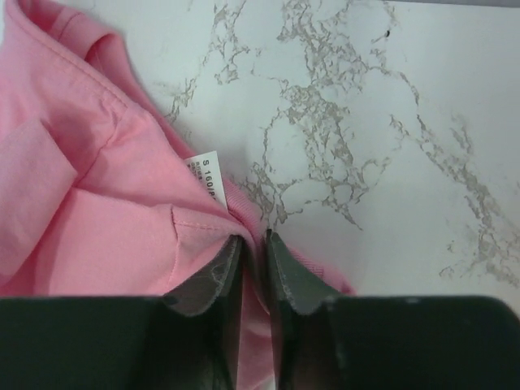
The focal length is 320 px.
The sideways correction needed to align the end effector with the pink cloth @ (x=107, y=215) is 72 mm to the left.
